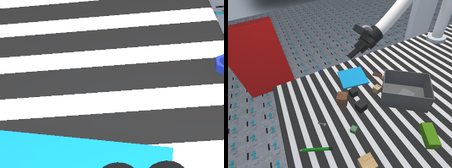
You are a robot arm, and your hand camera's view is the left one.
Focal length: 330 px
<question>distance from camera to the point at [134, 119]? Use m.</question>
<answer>Depth: 0.20 m.</answer>
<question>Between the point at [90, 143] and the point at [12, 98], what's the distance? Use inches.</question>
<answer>Roughly 3 in.</answer>
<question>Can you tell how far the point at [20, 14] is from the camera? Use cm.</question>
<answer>29 cm from the camera.</answer>
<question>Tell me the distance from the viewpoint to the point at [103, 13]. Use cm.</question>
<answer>Estimated at 28 cm.</answer>
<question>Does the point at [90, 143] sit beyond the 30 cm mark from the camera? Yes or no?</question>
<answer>no</answer>
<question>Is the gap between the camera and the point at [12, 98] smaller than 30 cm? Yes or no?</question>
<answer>yes</answer>
